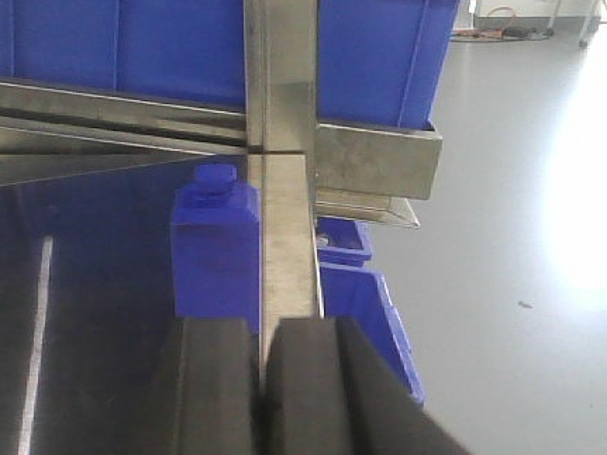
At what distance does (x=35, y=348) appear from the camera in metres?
0.362

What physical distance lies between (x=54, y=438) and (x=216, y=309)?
104 mm

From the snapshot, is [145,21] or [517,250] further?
[517,250]

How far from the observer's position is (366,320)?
1.233 m

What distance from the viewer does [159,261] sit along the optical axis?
17.77 inches

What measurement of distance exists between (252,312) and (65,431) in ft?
0.369

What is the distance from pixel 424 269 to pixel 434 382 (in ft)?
1.744

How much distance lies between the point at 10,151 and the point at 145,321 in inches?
12.91

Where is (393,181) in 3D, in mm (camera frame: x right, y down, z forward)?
(91, -47, 703)

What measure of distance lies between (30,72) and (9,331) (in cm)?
37.2

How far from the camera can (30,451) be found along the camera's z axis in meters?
0.298

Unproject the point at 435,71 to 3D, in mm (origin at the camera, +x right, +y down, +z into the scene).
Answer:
(130, -154, 680)

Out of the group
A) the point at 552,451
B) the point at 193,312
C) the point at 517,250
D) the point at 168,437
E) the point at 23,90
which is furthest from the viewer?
the point at 517,250

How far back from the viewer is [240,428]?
88 mm

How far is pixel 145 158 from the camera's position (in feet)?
2.067

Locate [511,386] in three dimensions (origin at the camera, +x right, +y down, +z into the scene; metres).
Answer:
(0.466, 0.355, 1.629)

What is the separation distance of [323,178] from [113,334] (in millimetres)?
366

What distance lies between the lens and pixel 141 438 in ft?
0.284

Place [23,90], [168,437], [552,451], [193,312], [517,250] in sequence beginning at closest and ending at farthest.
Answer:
[168,437], [193,312], [23,90], [552,451], [517,250]

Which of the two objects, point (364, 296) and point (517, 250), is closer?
point (364, 296)

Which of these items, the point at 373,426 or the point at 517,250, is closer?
the point at 373,426

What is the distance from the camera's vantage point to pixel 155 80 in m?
0.671

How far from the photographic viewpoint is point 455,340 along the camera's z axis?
178.7 cm
